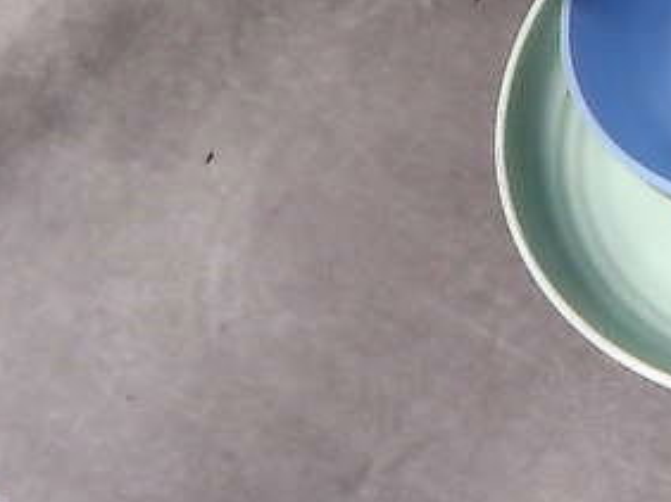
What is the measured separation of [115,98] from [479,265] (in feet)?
0.638

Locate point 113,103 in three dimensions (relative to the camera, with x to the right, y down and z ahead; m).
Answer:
(-0.092, -0.062, 0.476)

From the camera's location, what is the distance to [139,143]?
0.458m

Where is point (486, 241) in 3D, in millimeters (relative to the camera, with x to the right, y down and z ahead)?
(51, -3, 360)

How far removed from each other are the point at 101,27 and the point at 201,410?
0.197 m

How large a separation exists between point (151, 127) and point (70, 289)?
74mm

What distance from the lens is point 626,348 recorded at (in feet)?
1.001

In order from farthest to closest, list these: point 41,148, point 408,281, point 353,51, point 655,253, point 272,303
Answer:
point 41,148, point 353,51, point 272,303, point 408,281, point 655,253

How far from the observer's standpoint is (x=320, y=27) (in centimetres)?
43.5

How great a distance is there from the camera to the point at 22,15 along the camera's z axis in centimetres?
52.9

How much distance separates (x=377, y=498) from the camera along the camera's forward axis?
0.342 meters

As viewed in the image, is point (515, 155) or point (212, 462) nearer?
point (515, 155)

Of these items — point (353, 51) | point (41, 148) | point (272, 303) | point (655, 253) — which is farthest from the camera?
point (41, 148)

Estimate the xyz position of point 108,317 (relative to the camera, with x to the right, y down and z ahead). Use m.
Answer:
(-0.086, 0.026, 0.429)

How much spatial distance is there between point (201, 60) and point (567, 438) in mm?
232

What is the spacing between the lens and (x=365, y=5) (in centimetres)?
42.8

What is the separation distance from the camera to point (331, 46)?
429mm

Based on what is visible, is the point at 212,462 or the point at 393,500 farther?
the point at 212,462

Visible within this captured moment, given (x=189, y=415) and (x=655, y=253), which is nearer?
(x=655, y=253)

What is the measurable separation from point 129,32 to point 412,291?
0.650 ft

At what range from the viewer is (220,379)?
15.39 inches

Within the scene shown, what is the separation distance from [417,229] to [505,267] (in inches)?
1.50

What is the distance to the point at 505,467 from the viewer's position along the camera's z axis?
0.325m
